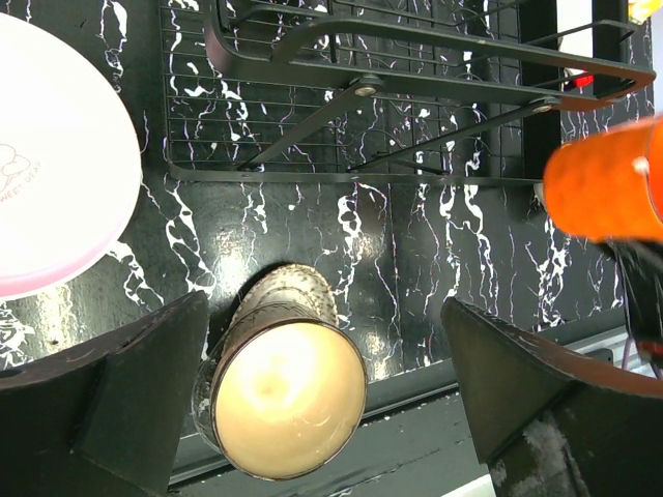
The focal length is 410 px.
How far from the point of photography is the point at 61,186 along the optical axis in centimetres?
30.9

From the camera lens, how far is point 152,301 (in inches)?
13.58

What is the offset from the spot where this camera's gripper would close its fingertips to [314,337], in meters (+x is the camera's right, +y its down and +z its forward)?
(-0.014, 0.054, 0.201)

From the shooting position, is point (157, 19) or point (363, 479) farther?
point (363, 479)

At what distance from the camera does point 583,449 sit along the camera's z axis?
69 mm

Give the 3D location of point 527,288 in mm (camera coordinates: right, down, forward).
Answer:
(259, 48, 533)

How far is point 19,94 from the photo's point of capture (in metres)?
0.295

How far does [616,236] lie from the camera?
31.9cm

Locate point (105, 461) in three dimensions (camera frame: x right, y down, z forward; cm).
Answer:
(-4.6, 4.2, 8.0)

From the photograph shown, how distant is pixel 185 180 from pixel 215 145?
0.137 feet

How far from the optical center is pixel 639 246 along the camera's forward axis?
312 millimetres

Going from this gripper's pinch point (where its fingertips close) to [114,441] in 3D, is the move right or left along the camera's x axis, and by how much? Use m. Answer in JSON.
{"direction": "left", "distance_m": 0.044}

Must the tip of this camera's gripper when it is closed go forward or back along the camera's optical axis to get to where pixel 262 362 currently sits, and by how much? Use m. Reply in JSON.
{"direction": "forward", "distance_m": 0.211}

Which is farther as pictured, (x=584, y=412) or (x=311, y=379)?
(x=311, y=379)

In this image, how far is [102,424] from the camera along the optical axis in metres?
0.078

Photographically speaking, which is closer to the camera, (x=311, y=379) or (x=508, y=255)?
(x=311, y=379)

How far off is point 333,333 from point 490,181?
0.288 m

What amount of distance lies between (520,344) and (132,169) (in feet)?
1.008

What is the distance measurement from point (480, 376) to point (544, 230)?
498 millimetres

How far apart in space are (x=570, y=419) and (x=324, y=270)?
0.342 meters

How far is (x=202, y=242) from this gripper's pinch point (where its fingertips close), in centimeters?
24.2

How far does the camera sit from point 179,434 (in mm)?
121

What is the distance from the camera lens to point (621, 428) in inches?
2.39

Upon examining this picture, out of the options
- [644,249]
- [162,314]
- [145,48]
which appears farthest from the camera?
[145,48]

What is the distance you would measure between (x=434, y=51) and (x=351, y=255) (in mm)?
253

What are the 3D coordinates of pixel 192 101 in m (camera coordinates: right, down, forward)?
(-0.124, -0.132, 0.353)

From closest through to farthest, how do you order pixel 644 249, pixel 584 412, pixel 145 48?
pixel 584 412
pixel 644 249
pixel 145 48
